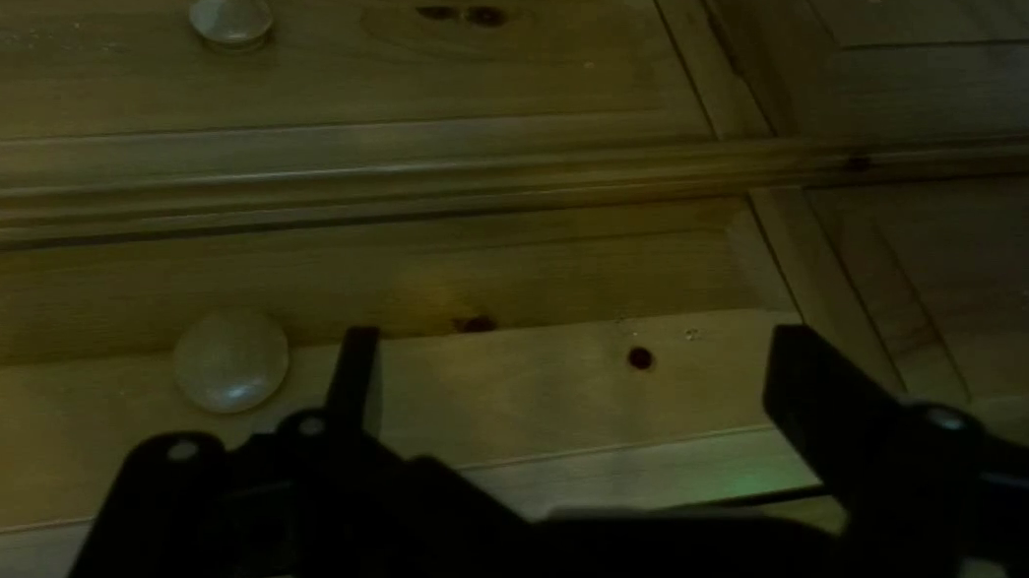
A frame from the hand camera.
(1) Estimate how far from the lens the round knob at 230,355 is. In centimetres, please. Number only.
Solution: 28.2
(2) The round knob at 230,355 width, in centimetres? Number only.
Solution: 4.3
